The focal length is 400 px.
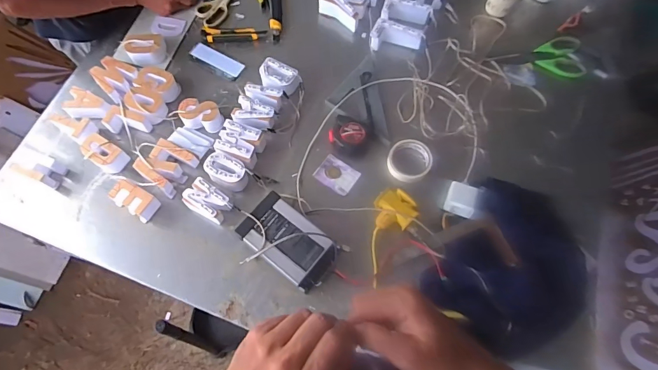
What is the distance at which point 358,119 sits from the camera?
2.907 feet

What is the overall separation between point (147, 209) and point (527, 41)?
43.30 inches

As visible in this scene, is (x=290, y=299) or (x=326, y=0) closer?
(x=290, y=299)

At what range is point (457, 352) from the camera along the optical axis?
34.0 centimetres

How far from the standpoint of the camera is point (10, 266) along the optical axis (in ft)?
4.670

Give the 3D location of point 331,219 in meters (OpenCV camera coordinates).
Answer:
(0.005, 0.076, 0.860)

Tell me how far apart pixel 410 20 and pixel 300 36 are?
10.88 inches

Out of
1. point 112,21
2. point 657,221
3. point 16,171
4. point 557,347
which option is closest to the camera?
point 557,347

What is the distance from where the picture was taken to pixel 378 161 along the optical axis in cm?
87.6

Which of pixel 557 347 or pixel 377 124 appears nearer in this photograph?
pixel 557 347

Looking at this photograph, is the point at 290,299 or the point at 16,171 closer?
the point at 290,299

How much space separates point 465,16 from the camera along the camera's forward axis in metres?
1.076

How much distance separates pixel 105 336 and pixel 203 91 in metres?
1.131

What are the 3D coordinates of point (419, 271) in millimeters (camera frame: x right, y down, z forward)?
(176, 170, 780)

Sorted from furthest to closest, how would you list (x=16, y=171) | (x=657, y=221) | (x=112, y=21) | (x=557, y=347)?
(x=657, y=221), (x=112, y=21), (x=16, y=171), (x=557, y=347)

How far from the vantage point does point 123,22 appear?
38.85 inches

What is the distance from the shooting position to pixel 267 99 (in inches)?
34.23

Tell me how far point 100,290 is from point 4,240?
38.3 cm

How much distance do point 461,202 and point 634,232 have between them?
3.526ft

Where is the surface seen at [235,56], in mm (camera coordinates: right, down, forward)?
(-230, -313, 964)

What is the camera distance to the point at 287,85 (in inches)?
34.75

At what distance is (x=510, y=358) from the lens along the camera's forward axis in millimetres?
707

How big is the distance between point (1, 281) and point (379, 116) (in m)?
1.553
